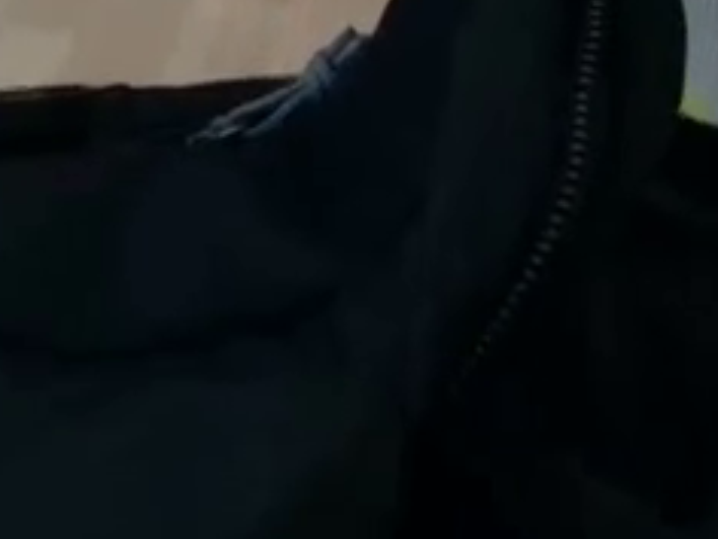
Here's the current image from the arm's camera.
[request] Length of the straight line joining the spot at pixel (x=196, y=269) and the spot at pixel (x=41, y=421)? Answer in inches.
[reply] It's about 2.8 in.
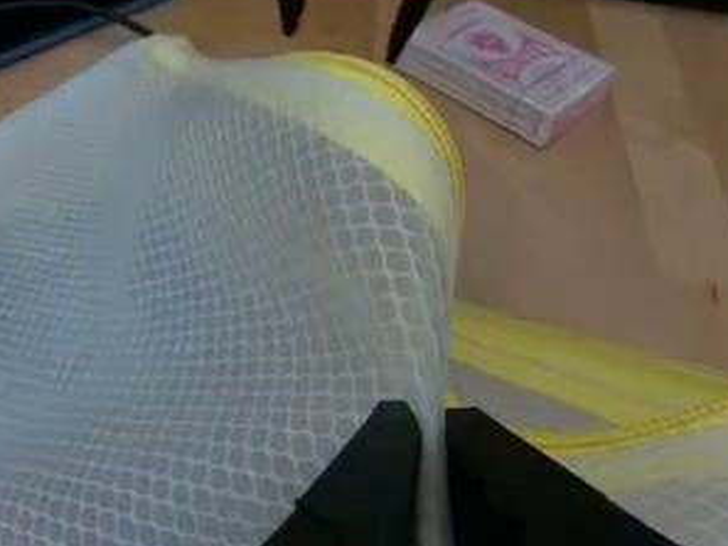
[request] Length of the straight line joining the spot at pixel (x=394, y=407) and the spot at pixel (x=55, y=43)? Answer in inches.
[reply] It's about 14.8 in.
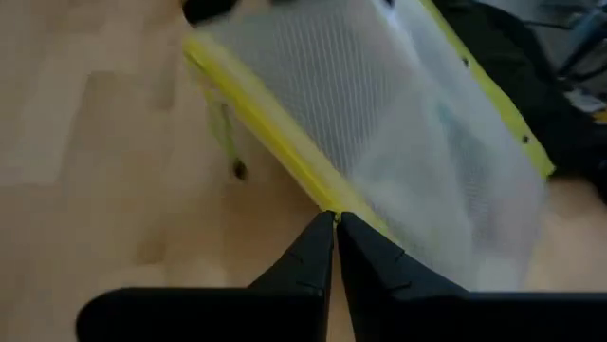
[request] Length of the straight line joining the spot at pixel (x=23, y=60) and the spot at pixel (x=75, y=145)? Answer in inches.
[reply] It's about 5.1 in.
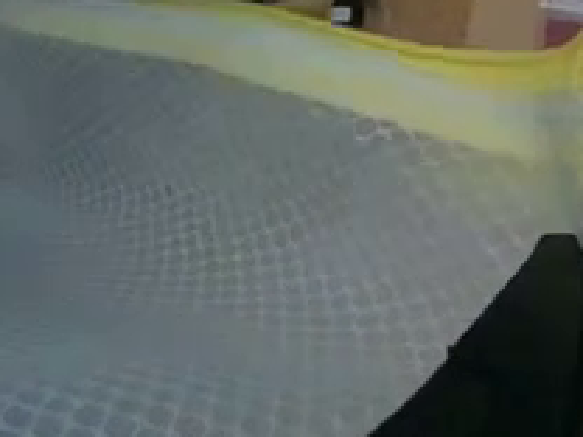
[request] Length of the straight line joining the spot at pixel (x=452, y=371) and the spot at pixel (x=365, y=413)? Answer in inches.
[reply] It's about 4.0 in.
